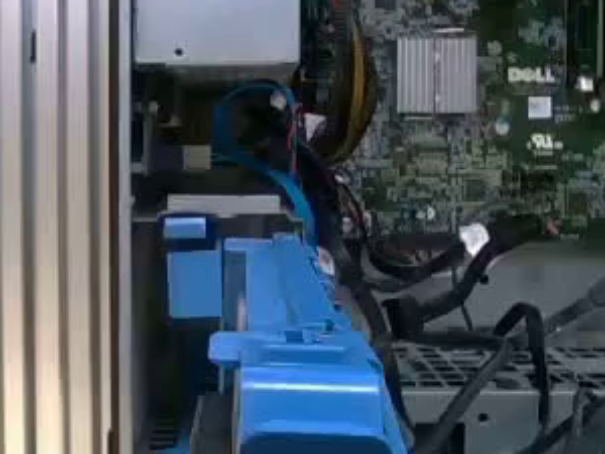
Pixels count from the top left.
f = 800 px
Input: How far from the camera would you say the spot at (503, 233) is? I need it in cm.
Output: 46.1
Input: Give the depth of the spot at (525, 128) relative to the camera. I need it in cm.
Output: 45.6
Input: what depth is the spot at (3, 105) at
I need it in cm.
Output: 44.8
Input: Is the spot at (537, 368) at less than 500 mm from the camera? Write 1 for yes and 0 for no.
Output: 1
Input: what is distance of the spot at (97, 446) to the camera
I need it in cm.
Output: 47.3
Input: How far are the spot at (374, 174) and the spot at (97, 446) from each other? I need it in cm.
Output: 22.9
